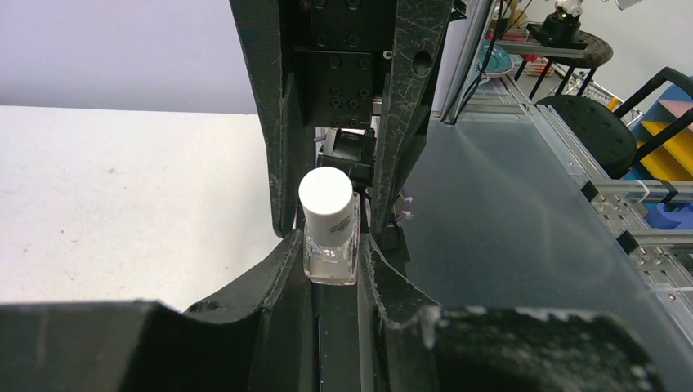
**Measure the gap from the fingertips to the white cap located at (325, 200).**
Straight-line range from the fingertips to the white cap located at (325, 200): 2.1 inches.

